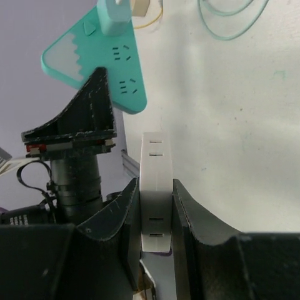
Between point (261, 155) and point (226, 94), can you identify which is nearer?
point (261, 155)

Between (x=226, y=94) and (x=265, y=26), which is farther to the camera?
(x=226, y=94)

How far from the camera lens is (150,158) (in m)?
0.13

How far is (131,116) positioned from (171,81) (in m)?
0.25

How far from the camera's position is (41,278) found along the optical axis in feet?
0.11

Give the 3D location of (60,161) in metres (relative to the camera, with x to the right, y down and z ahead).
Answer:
(-0.100, 0.012, 0.279)

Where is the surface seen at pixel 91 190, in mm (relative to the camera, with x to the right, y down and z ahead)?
(-69, 48, 293)

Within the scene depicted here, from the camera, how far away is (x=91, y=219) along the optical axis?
0.280ft

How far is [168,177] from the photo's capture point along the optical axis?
0.12m

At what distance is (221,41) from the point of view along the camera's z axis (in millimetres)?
304

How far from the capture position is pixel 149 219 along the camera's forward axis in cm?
12.5

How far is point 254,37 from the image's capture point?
257 mm

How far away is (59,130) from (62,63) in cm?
7.7

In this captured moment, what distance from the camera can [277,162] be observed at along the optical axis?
26.0cm

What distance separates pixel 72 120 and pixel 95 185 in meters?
0.08

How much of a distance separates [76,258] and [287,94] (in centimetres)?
25.1

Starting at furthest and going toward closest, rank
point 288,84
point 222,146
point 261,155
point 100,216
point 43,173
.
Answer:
point 43,173, point 222,146, point 261,155, point 288,84, point 100,216
